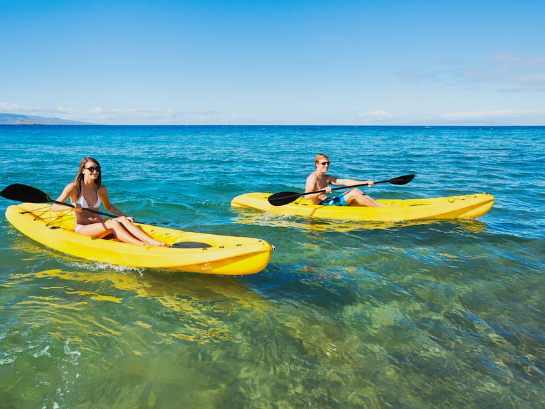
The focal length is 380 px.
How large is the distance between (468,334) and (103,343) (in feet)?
11.2

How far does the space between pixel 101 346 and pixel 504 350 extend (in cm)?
360

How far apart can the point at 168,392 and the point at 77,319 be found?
1.54 m

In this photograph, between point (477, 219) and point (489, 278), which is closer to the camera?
point (489, 278)

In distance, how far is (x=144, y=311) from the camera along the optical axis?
3.98 meters

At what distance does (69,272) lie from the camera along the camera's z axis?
195 inches

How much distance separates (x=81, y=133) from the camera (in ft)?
198

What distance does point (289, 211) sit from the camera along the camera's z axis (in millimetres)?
7824

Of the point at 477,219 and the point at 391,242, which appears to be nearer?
the point at 391,242

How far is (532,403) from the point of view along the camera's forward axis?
109 inches

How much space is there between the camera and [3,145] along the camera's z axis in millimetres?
28610

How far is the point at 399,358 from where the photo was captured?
3.24 metres

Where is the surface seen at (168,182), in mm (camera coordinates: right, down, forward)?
(-3535, -758, 12768)

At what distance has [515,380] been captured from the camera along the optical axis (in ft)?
9.82

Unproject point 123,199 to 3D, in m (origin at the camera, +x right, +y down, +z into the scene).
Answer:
(-3.90, -0.13, 9.83)

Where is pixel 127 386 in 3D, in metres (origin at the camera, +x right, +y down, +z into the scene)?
(-1.11, 1.40, 2.88)

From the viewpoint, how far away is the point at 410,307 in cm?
410

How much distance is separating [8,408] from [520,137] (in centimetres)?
5710

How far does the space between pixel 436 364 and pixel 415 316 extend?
0.77 meters

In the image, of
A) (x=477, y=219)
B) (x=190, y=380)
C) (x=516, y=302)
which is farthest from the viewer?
(x=477, y=219)

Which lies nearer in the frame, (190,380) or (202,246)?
(190,380)

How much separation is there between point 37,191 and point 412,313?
544cm

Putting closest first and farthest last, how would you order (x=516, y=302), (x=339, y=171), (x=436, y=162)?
(x=516, y=302) < (x=339, y=171) < (x=436, y=162)
